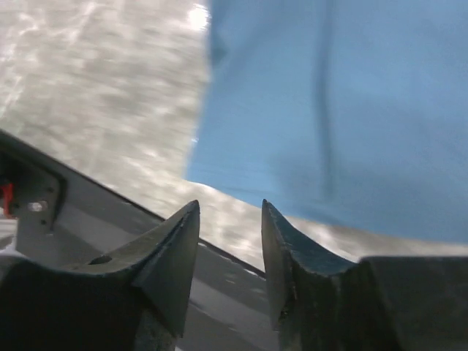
In this wrist-cam shot, is the blue cloth @ (335, 112) right of the fingers? Answer yes or no. Answer: Yes
How far is the blue cloth @ (335, 112) beyond where the jaws currently end, along the gripper axis in cm? Roughly is fine. Digits only. Answer: 9
